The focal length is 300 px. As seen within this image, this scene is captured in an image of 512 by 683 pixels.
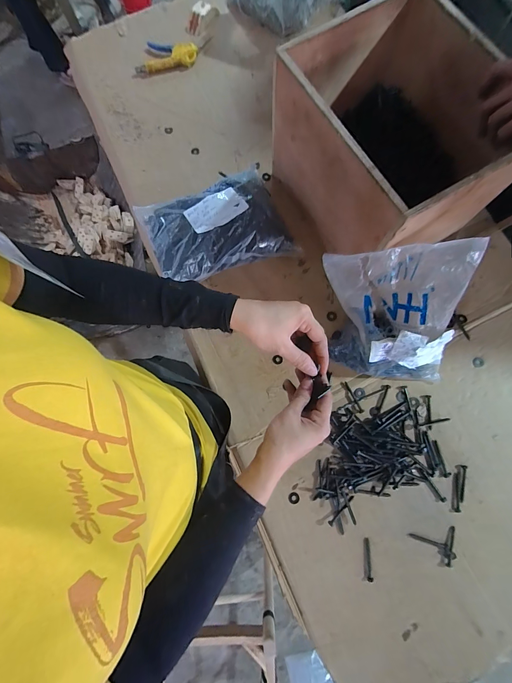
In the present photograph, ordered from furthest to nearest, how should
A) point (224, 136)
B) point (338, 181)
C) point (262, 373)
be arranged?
1. point (224, 136)
2. point (262, 373)
3. point (338, 181)

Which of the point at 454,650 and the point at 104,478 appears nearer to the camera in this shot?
the point at 104,478

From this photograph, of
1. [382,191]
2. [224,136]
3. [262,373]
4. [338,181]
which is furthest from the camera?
[224,136]

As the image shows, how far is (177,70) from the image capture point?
0.72m

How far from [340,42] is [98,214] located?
4.429 ft

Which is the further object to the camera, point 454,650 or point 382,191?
point 454,650

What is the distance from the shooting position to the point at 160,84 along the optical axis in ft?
2.39

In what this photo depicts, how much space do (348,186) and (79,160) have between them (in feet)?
5.22

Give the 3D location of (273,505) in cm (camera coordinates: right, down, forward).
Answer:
(3.1, 28.4, 51.5)

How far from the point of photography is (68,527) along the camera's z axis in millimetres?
161

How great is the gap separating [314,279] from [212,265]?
8.14 inches

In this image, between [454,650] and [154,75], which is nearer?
[454,650]

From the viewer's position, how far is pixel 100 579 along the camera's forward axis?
0.538ft

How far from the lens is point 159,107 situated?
718mm

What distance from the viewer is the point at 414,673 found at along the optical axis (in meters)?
0.46

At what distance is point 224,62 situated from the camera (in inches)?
28.42

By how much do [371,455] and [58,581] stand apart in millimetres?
482

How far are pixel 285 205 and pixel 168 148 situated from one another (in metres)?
0.29

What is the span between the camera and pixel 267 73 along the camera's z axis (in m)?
0.69

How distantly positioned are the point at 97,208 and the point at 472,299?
159.9 centimetres

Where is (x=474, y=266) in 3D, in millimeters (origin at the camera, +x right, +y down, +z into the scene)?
(307, -105, 418)

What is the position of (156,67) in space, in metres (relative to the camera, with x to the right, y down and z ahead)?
(-0.242, -0.663, 0.720)

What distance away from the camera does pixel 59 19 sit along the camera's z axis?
1.77 m
